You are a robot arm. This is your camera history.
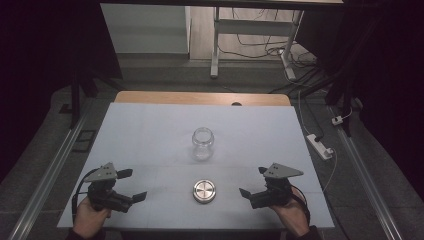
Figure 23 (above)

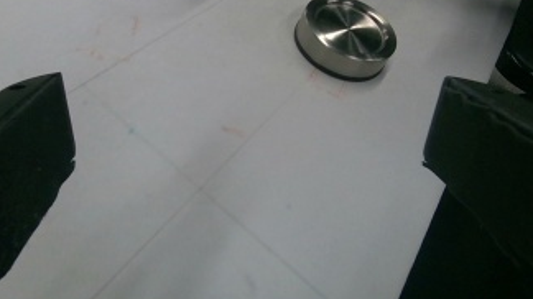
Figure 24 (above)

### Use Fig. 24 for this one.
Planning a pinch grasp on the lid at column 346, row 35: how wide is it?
2.7 inches

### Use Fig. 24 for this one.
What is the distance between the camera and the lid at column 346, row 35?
10.1 inches

